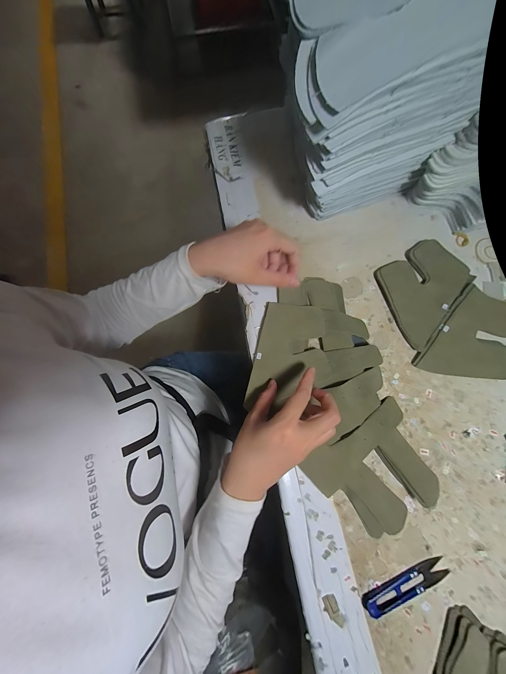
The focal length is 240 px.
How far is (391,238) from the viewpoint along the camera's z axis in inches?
13.83

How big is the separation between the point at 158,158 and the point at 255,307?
1.744 m

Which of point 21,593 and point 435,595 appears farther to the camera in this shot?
point 435,595

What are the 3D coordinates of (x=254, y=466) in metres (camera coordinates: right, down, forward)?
(0.002, 0.124, 0.225)

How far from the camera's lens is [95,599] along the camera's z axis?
0.138 metres

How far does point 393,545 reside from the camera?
275 millimetres

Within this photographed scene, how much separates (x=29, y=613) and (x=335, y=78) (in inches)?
15.23

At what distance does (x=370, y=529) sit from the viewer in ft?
0.911

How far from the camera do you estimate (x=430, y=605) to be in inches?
10.35

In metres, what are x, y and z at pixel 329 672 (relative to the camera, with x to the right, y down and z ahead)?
(0.081, 0.357, 0.250)

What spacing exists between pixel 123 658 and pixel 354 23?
1.548 ft

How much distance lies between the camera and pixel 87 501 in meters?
0.152

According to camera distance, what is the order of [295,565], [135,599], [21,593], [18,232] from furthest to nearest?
[18,232] > [295,565] > [135,599] > [21,593]

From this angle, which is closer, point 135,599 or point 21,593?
point 21,593

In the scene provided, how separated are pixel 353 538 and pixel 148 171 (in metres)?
1.968

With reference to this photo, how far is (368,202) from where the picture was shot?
350mm

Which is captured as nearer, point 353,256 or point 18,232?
point 353,256

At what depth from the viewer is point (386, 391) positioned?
311mm

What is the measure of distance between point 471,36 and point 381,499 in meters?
0.432

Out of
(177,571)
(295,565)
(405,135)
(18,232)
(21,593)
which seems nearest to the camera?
(21,593)

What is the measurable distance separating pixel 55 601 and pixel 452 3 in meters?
0.472

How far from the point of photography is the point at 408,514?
280 mm

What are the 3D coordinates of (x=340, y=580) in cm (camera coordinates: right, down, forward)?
(9.9, 27.8, 26.8)
